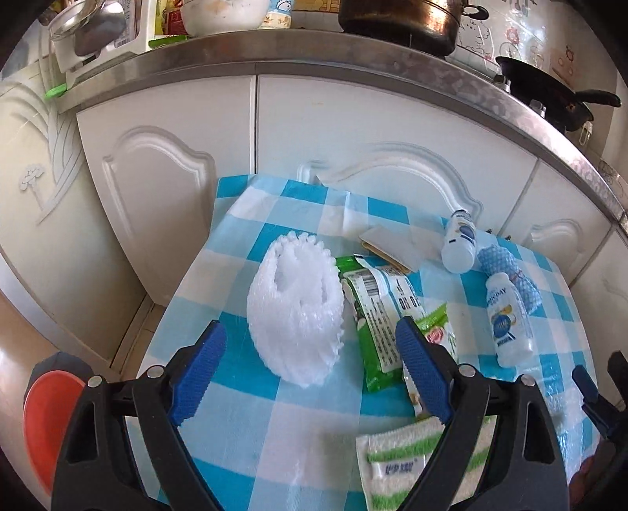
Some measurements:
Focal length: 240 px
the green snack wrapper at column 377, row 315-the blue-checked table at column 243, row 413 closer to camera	The blue-checked table
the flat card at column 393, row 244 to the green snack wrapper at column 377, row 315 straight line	8.8 cm
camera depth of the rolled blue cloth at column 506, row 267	20.6 cm
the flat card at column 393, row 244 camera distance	22.9 cm
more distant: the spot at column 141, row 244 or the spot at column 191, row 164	The spot at column 141, row 244
